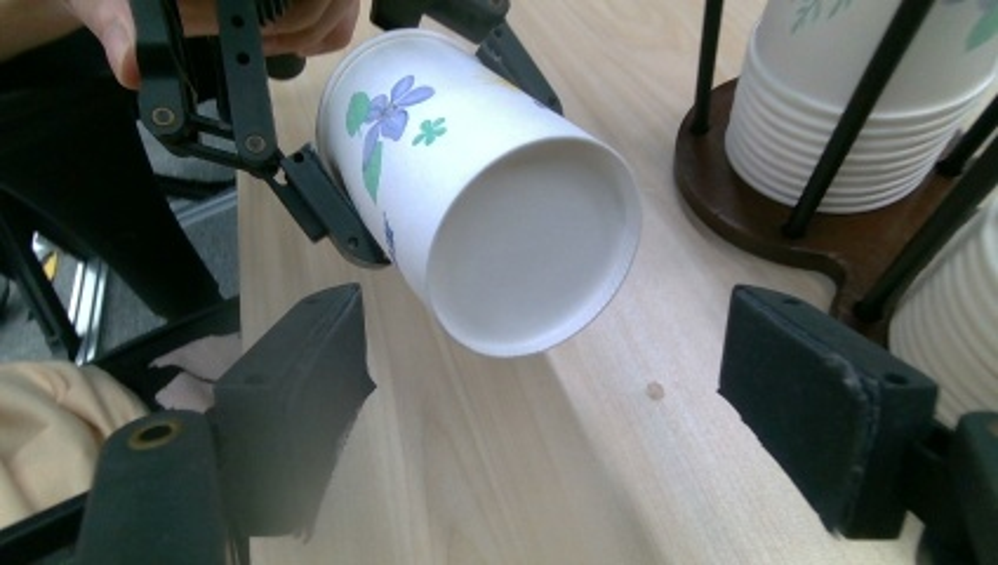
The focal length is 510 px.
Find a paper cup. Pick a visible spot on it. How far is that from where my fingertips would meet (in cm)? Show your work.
Where the fingertips would meet: pixel (538, 311), depth ≈ 11.2 cm
Paper cup: pixel (497, 201), depth ≈ 10.1 cm
Forward = object depth - fingertip depth = 10.1 - 11.2 = -1.1 cm
Right of the fingertips ≈ -0.9 cm
Down from the fingertips ≈ -2.2 cm
Distance = √(forward² + right² + down²) = √((-1.1)² + (-0.9)² + (-2.2)²) = 2.6 cm
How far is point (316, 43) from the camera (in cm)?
18.3
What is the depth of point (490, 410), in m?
0.187
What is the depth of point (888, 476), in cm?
6.6
